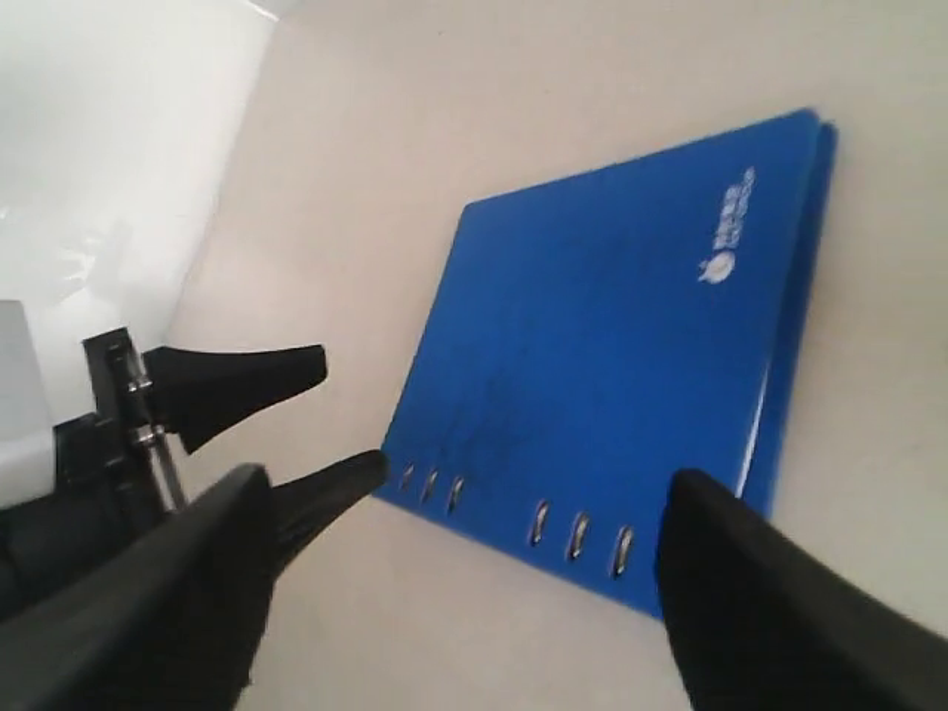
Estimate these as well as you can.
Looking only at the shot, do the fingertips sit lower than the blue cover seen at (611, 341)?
yes
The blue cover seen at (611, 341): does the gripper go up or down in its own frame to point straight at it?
down
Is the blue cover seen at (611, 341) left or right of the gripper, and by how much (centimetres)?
5.2 cm right
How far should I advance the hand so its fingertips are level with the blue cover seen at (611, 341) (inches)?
5.5 in
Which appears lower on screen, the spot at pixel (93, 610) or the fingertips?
the spot at pixel (93, 610)
